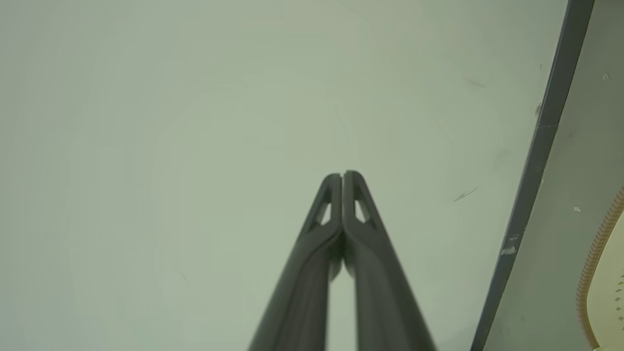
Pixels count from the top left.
Prompt: camera to point (131, 30) distance pls
Give it in cm. A rough figure will do.
Response: 45

Prompt: Which sits further from the lens, point (363, 43) or point (209, 242)?
Response: point (209, 242)

Prompt: Does point (239, 221) lie farther from the camera than point (605, 106)?
Response: Yes

Prompt: I want to know how far point (0, 285) is from the camera. Give it in cm. A rough figure will do.
Response: 69

Prompt: distance from camera to point (34, 147) in cm? A rough figure will do.
Response: 53

